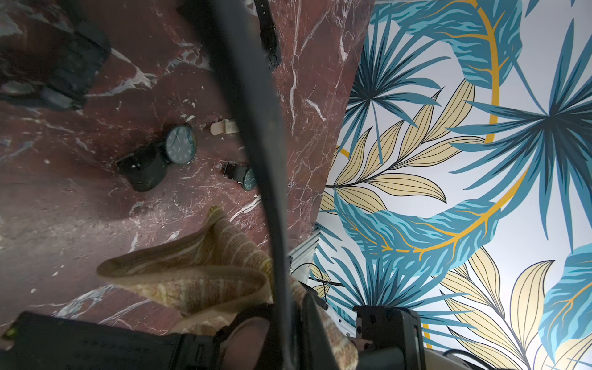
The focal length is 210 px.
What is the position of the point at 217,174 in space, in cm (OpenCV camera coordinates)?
(-11.0, -1.4, 29.4)

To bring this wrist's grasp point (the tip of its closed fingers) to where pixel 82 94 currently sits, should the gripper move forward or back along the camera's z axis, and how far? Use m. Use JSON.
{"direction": "forward", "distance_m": 0.032}

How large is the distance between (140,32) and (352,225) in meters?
0.698

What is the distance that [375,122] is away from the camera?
66.4 centimetres

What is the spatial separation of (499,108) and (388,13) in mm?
393

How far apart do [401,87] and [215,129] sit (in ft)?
1.922

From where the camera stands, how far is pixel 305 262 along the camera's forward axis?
749mm

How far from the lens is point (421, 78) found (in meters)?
0.591

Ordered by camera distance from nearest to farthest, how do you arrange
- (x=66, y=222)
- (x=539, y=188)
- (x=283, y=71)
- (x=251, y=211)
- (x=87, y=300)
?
(x=66, y=222) → (x=87, y=300) → (x=283, y=71) → (x=251, y=211) → (x=539, y=188)

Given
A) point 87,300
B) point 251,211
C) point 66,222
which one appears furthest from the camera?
point 251,211

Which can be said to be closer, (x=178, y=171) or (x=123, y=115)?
(x=123, y=115)

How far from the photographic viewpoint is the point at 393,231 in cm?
66.4

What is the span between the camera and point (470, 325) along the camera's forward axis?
1.915ft

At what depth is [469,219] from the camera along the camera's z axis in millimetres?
562

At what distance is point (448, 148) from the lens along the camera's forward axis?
1.874ft

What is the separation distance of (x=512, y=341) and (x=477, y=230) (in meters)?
0.282

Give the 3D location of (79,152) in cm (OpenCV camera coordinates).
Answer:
(-17.5, -2.5, 16.8)

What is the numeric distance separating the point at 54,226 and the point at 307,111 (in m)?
0.399

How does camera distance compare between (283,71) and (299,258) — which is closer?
(283,71)

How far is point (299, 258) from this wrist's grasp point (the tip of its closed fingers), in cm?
61.6

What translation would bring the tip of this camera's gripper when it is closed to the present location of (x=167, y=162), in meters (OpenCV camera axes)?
(-0.133, -0.072, 0.120)

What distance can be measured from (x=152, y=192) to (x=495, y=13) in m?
0.809

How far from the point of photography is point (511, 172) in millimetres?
512

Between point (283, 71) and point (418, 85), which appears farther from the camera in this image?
point (418, 85)

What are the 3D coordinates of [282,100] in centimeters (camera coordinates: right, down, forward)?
(-2.3, -13.9, 36.4)

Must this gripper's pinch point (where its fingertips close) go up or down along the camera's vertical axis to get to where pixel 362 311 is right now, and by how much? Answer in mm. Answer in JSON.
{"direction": "down", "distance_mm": 63}

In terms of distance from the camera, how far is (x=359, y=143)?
69.3 cm
